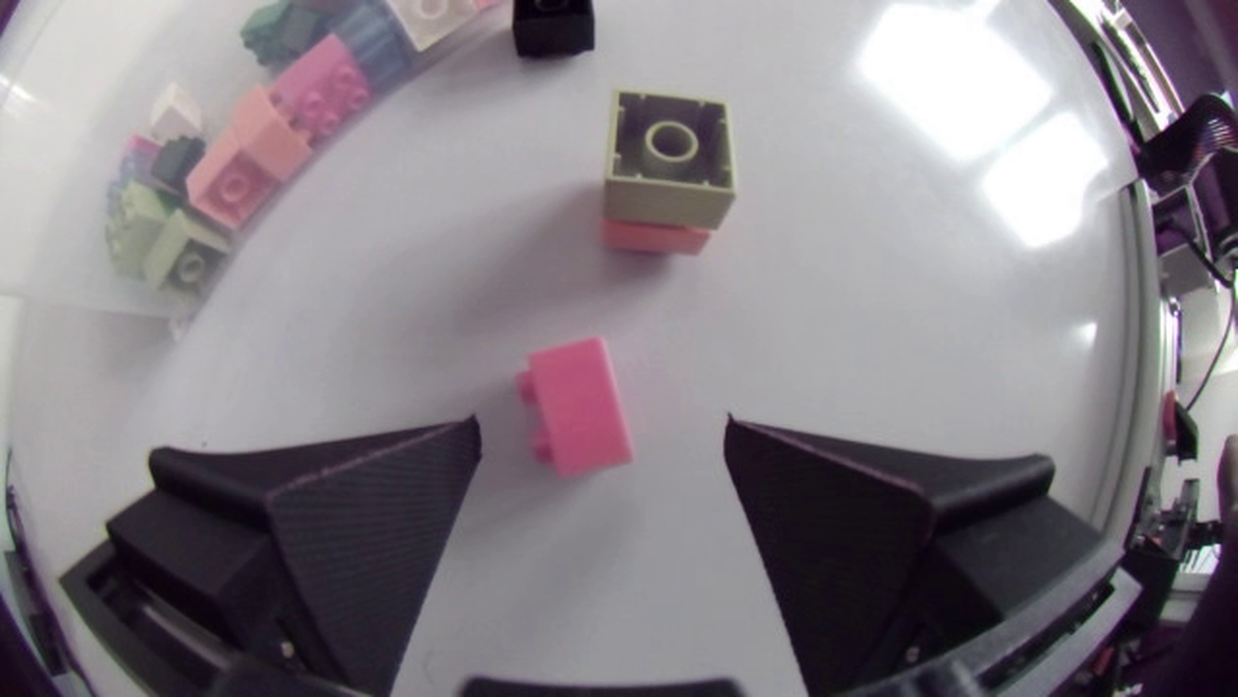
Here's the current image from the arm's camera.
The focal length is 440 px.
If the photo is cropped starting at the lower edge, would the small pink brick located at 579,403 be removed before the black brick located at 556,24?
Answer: Yes
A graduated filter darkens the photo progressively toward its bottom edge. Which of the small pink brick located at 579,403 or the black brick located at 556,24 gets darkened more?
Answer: The small pink brick
